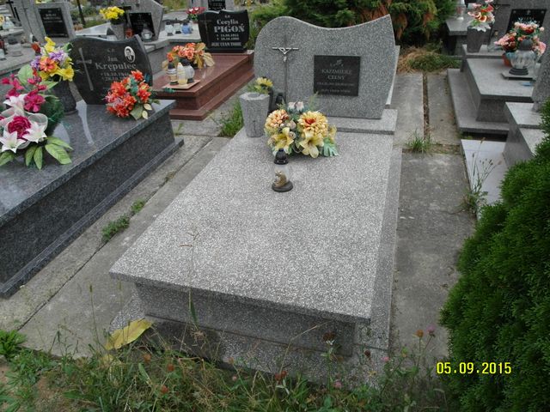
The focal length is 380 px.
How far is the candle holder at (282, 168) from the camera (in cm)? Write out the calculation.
Edge pixels: (282, 149), (281, 192)
Physical span: about 21.6 cm
Span in pixels = sqrt((282 - 281)^2 + (192 - 149)^2) = 43 px
Depth = focal length * physical span / span in pixels = 380 * 21.6 / 43 = 190.9 cm
